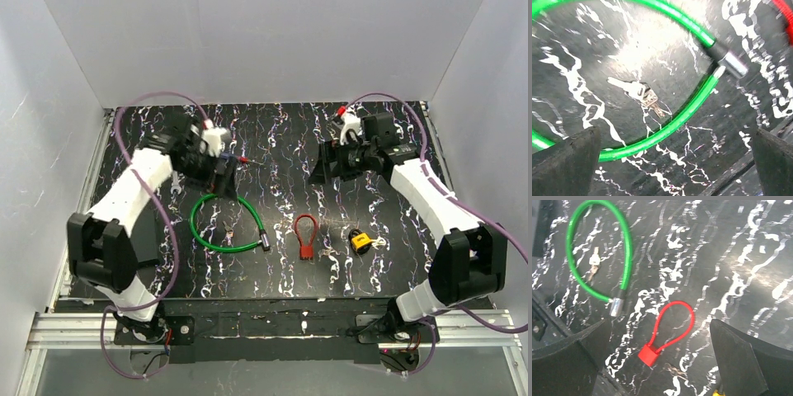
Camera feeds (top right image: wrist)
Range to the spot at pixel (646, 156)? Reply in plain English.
The scene depth at the spot at pixel (646, 156) is 32.2 centimeters.
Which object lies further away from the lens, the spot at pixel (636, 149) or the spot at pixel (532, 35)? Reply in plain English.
Given the spot at pixel (636, 149) and the spot at pixel (532, 35), the farther one from the lens is the spot at pixel (636, 149).
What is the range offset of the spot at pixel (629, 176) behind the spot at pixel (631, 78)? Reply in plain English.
Along the optical axis, the spot at pixel (629, 176) lies beyond the spot at pixel (631, 78) by 4.3 centimeters.
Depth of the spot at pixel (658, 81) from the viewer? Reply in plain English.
The distance between the lens and the spot at pixel (658, 81) is 29.3 centimeters.
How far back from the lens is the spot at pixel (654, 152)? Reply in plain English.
The camera's distance to the spot at pixel (654, 152) comes out to 32.5 centimeters.
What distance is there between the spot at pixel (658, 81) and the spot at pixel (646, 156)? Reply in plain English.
As the crow flies, the spot at pixel (658, 81) to the spot at pixel (646, 156) is 9.7 centimeters.
